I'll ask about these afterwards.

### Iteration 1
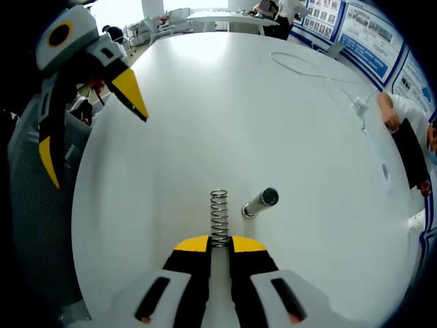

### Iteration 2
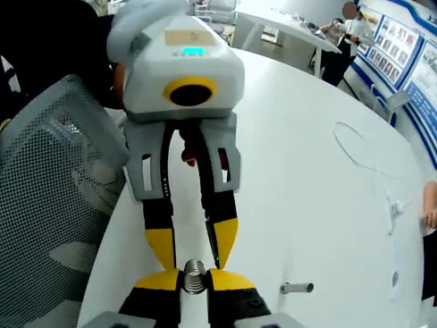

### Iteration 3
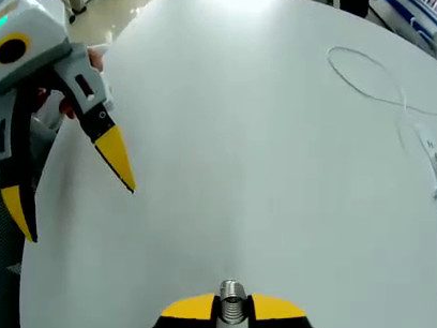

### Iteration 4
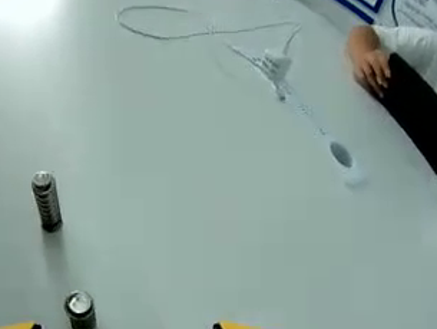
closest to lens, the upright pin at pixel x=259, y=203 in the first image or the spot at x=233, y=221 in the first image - the upright pin at pixel x=259, y=203 in the first image
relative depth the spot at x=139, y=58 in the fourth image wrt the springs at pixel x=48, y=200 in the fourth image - 22.1 cm
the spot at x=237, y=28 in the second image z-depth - 207.4 cm
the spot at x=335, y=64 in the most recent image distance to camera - 64.3 cm
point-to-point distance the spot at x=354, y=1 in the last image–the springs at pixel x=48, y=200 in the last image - 242.8 cm
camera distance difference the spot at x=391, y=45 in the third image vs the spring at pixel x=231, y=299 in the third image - 32.3 cm
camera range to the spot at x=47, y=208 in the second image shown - 15.4 cm
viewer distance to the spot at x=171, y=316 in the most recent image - 18.9 cm
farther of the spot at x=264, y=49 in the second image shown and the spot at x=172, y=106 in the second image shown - the spot at x=264, y=49 in the second image shown
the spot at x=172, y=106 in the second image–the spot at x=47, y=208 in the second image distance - 20.3 cm
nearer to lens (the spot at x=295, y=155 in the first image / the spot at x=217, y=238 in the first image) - the spot at x=217, y=238 in the first image
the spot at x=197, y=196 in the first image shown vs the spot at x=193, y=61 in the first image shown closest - the spot at x=197, y=196 in the first image shown
